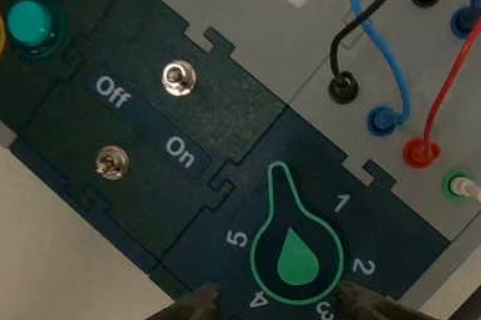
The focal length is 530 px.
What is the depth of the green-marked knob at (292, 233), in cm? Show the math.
True span ≈ 3.5 cm
Opposite edges: (252, 264), (316, 217)
Span in the image = √((316 - 252)² + (264 - 217)²) = 79 px
Depth = focal length · true span / span in the image = 530 · 3.5 / 79 = 23.5 cm
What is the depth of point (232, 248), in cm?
26.0
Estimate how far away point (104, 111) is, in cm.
26.6
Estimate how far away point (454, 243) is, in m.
0.24
